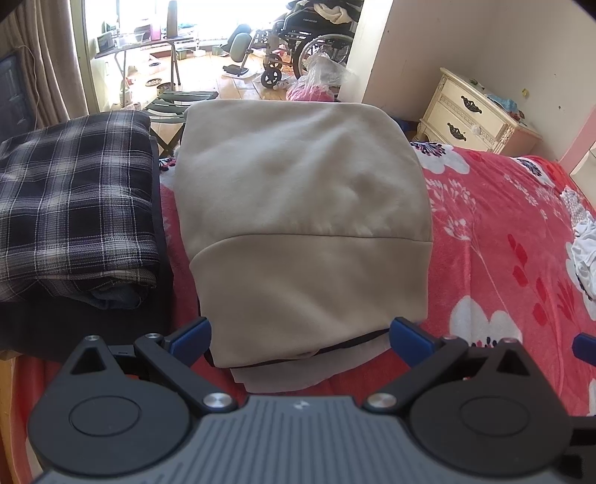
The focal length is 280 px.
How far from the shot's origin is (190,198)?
0.206m

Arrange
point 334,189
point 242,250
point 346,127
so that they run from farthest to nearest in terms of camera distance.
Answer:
1. point 346,127
2. point 334,189
3. point 242,250

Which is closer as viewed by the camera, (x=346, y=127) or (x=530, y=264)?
(x=346, y=127)

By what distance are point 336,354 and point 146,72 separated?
2692mm

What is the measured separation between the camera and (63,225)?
0.172 m

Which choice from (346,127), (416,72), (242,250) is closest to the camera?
(242,250)

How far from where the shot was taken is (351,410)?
0.058m

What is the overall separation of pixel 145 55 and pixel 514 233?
3080 millimetres

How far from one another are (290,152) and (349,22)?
5.426 feet

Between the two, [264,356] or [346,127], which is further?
[346,127]

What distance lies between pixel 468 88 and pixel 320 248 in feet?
4.619

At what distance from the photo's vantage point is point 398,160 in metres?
0.270

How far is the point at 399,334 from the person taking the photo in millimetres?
124

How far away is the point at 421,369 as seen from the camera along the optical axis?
73 mm

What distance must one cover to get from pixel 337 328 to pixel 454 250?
31.2 centimetres

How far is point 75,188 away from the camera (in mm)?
192

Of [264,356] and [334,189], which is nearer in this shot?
[264,356]

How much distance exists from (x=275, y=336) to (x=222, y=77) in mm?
2181

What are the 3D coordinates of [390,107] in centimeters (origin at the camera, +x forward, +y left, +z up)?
(143.3, -53.1, 89.6)

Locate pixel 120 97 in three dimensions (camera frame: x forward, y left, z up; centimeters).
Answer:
(142.8, 127.4, 113.3)

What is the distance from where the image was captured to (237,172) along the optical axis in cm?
21.3

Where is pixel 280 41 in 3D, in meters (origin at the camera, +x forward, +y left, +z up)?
(1.439, 0.135, 1.422)

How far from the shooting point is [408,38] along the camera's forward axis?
105.6cm
